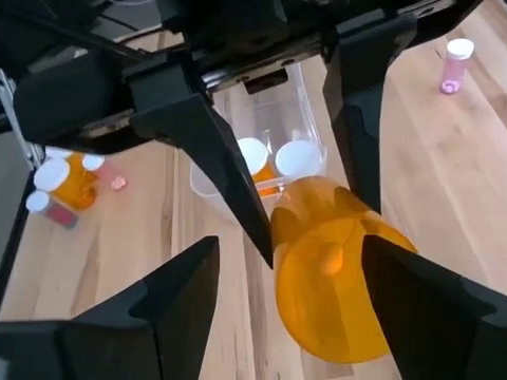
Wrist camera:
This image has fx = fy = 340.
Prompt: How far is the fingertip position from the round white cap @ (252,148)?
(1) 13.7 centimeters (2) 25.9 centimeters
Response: (2)

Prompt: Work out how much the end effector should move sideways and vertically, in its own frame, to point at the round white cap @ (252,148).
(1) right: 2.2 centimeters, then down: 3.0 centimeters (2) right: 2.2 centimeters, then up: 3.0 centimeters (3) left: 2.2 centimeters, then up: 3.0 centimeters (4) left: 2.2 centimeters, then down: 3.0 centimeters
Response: (4)

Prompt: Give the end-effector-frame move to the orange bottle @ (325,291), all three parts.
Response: Right: 1.0 centimeters, then down: 1.5 centimeters, then back: 0.3 centimeters.

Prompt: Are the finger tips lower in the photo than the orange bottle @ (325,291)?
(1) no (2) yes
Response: (1)

